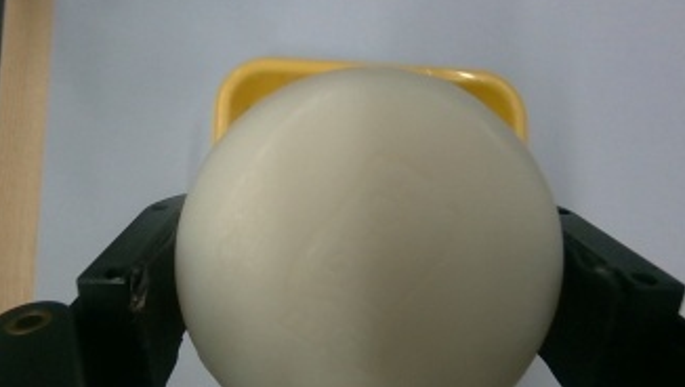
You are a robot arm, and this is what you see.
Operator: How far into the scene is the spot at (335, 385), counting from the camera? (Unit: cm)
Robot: about 6.3 centimetres
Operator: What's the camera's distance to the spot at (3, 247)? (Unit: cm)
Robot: about 19.6 centimetres
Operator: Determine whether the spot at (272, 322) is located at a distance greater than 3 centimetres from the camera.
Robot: yes
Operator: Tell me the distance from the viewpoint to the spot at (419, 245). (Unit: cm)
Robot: about 6.2 centimetres
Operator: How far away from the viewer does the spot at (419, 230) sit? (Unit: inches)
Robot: about 2.4 inches
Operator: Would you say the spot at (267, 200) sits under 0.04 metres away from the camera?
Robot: no
